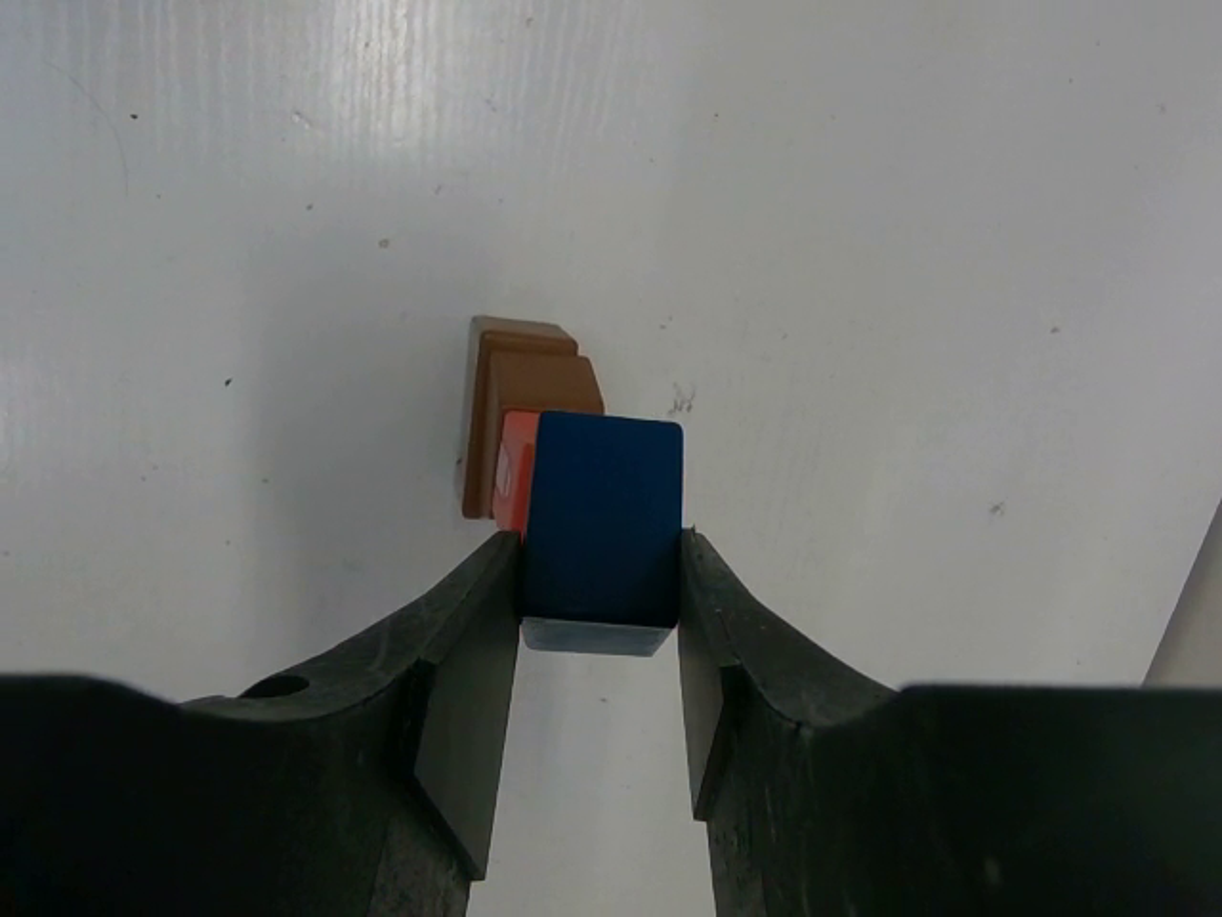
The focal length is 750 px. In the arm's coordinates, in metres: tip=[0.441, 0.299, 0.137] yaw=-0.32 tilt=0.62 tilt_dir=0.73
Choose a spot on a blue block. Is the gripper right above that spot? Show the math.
Blue block: at (604, 520)
Where the gripper would land: (598, 549)
Gap right in the picture ≈ 0.000 m
Gap up in the picture ≈ 0.009 m
Picture right, in the arm's axes = (cos(yaw), sin(yaw)) = (cos(-0.32), sin(-0.32)) = (0.949, -0.315)
Picture up, in the arm's axes = (-sin(yaw), cos(yaw)) = (0.315, 0.949)
Move = gap right × picture right + gap up × picture up = 0.000 × (0.949, -0.315) + 0.009 × (0.315, 0.949) = (0.003, 0.009) m
Goal = tip + move = (0.441, 0.299) + (0.003, 0.009) = (0.444, 0.308) m
Distance to move = √(0.003² + 0.009²) = 0.009 m
Lined up (within 0.02 m)? 0.009 < 0.02, so yes
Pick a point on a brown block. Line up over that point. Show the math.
Brown block: at (493, 335)
Where the gripper would land: (598, 549)
Gap right in the picture ≈ -0.004 m
Gap up in the picture ≈ 0.028 m
Picture right, in the arm's axes = (cos(yaw), sin(yaw)) = (cos(-0.32), sin(-0.32)) = (0.949, -0.315)
Picture up, in the arm's axes = (-sin(yaw), cos(yaw)) = (0.315, 0.949)
Move = gap right × picture right + gap up × picture up = -0.004 × (0.949, -0.315) + 0.028 × (0.315, 0.949) = (0.005, 0.028) m
Goal = tip + move = (0.441, 0.299) + (0.005, 0.028) = (0.446, 0.327) m
Distance to move = √(0.005² + 0.028²) = 0.028 m
Lined up before the move (within 0.02 m)? 0.028 ≥ 0.02, so no
